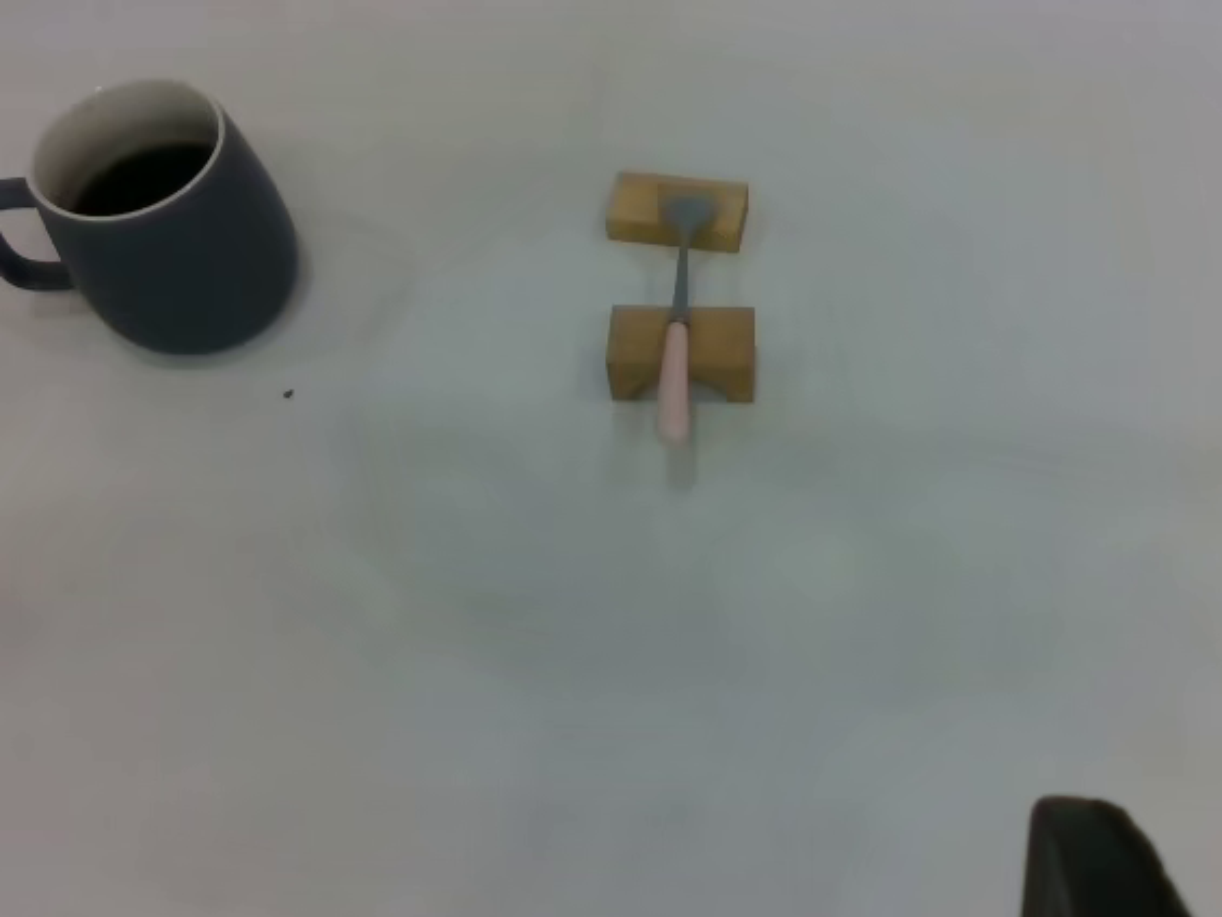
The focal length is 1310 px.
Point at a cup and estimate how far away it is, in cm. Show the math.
Pixel: (161, 210)
Endpoints: (105, 321), (211, 98)
Span in the image = √((211 − 105)² + (321 − 98)²) = 247 px
Physical span ≈ 10.2 cm
Depth = focal length × physical span ÷ span in the image = 1310 × 10.2 ÷ 247 = 54.1 cm
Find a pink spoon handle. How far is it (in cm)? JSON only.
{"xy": [675, 420], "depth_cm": 50.5}
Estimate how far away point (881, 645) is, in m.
0.497
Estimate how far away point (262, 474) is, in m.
0.541
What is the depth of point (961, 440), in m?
0.537
